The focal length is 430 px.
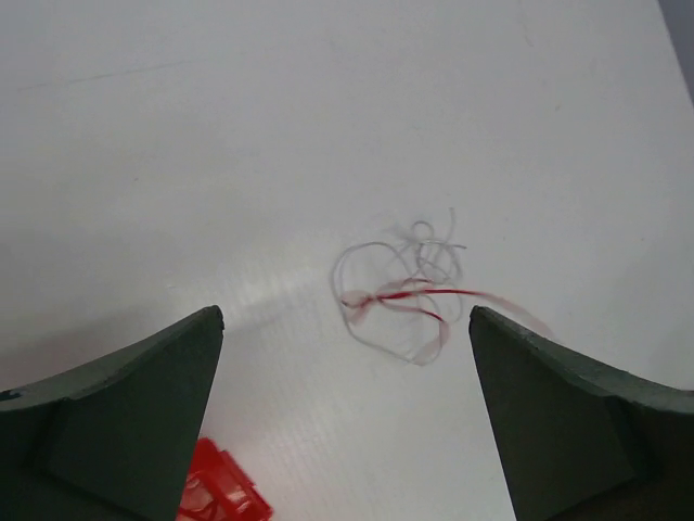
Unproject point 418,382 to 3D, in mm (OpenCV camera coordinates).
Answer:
(48, 80, 297)

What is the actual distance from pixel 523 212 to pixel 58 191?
1.112 ft

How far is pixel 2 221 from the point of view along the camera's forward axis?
0.197 m

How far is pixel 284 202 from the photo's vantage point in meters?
0.266

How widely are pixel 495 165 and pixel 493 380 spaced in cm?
27.8

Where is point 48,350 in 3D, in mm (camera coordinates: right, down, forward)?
(-143, 39, 200)

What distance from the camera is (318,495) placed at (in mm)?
253

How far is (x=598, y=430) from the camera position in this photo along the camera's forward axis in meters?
0.073

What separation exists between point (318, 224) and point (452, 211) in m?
0.117

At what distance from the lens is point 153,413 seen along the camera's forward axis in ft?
0.317

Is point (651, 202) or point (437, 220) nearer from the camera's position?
point (437, 220)

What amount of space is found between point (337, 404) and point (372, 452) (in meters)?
0.041

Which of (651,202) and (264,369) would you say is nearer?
(264,369)

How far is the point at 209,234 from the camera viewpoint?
0.793 feet

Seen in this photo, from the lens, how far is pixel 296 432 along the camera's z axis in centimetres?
25.2

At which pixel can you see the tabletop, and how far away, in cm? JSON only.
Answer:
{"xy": [218, 130], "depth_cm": 25.1}

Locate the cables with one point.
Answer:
[418, 291]

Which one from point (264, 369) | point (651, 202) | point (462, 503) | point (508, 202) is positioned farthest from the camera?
point (651, 202)

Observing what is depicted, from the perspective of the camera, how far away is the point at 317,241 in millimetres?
274
